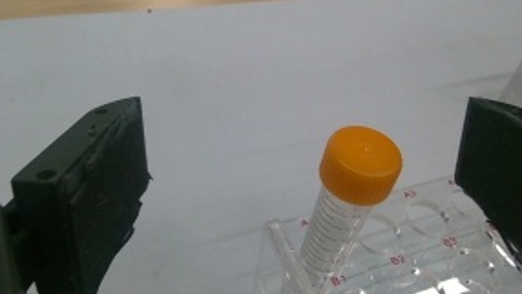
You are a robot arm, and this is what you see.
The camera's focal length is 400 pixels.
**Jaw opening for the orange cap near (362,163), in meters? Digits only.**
0.020

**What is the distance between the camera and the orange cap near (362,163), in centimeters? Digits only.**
10.3

